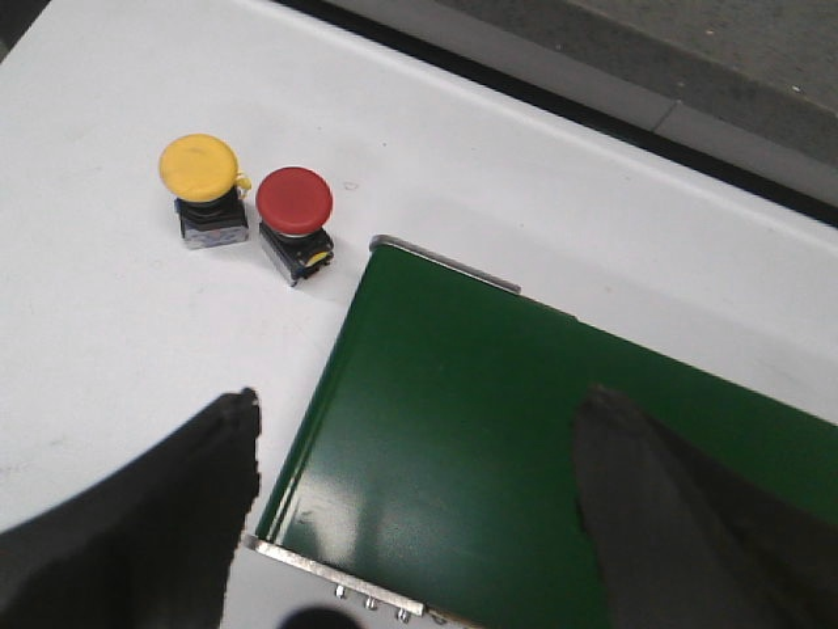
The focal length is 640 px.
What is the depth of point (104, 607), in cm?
7.1
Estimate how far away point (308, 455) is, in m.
0.286
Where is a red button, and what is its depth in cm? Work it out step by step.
Location: (292, 197)
Edge pixels: (268, 175), (320, 227)
Span in the image = sqrt((320 - 268)^2 + (227 - 175)^2) = 74 px
Actual span: about 3.8 cm
Depth = focal length * actual span / span in the image = 640 * 3.8 / 74 = 32.9 cm
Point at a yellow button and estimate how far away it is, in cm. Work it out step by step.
Location: (199, 167)
Edge pixels: (166, 184), (232, 151)
Span in the image = sqrt((232 - 166)^2 + (184 - 151)^2) = 74 px
Actual span: about 3.7 cm
Depth = focal length * actual span / span in the image = 640 * 3.7 / 74 = 32.0 cm
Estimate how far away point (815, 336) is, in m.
0.434
